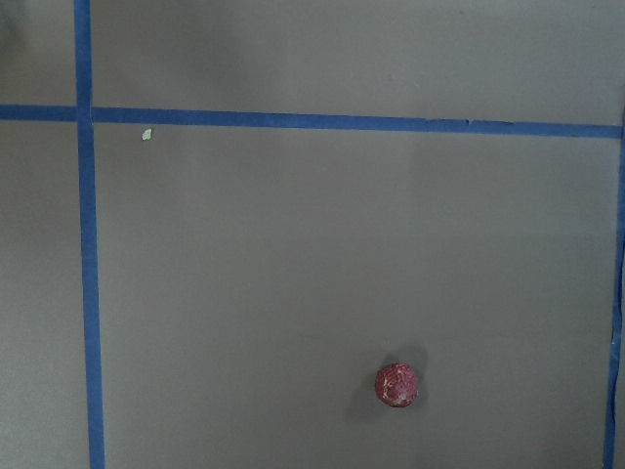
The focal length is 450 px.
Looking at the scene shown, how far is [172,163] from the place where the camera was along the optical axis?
0.303 m

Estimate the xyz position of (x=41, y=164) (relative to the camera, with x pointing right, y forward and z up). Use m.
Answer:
(-0.174, 0.291, 0.047)

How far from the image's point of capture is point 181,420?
1.044ft

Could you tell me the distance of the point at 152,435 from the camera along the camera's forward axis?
1.036 ft

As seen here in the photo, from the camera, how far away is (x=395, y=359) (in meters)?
0.340

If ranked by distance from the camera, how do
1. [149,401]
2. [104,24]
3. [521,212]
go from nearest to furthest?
[104,24] < [149,401] < [521,212]

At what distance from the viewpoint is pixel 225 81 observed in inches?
11.98

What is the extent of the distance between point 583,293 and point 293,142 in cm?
25.7

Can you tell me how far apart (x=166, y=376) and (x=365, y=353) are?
0.142 m

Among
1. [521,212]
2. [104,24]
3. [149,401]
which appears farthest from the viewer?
[521,212]

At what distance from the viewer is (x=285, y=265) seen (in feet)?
1.052

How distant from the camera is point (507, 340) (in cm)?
35.2

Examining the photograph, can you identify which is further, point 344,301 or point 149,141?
point 344,301

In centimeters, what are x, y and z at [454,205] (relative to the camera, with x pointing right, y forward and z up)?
(10.5, 33.7, 2.3)

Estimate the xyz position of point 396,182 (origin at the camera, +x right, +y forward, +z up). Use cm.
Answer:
(6.1, 32.8, 4.0)

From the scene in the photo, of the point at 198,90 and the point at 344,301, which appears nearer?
the point at 198,90

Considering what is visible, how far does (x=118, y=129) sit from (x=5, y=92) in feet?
0.233

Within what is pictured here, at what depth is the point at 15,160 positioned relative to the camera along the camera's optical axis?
0.288 meters

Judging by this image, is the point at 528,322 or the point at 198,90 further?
the point at 528,322

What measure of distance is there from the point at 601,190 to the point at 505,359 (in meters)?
0.152

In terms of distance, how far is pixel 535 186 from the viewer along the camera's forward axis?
34.6 cm

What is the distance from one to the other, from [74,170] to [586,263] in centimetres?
38.1

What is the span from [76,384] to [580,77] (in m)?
0.426
